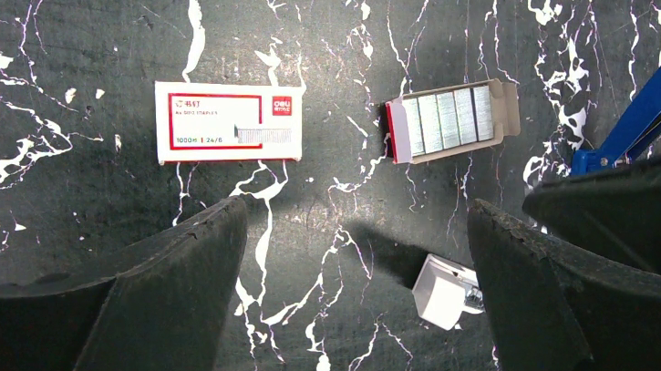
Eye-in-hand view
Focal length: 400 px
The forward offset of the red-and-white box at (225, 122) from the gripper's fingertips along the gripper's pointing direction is 5.5 centimetres.
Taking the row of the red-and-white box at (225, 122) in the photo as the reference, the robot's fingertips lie below it.
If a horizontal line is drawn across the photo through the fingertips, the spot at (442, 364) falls below it.
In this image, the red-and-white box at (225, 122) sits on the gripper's left.
